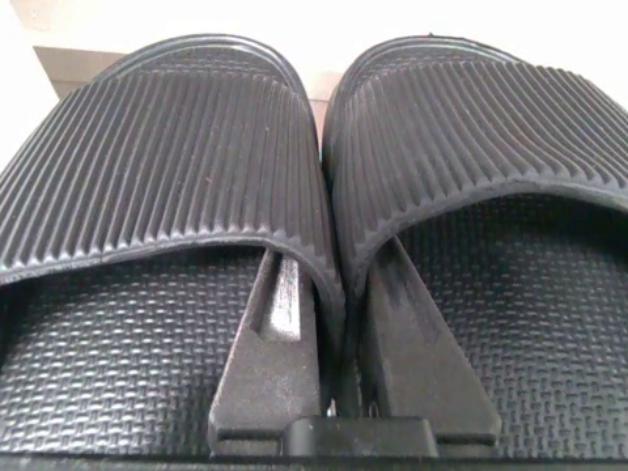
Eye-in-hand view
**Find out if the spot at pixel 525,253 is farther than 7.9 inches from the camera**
No.

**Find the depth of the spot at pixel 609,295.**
5.4 inches.

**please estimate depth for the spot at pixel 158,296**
4.8 inches.

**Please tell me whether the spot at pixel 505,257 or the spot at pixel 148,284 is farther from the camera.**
The spot at pixel 505,257.

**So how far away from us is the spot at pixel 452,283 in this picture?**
5.6 inches.

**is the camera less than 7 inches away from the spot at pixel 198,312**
Yes.

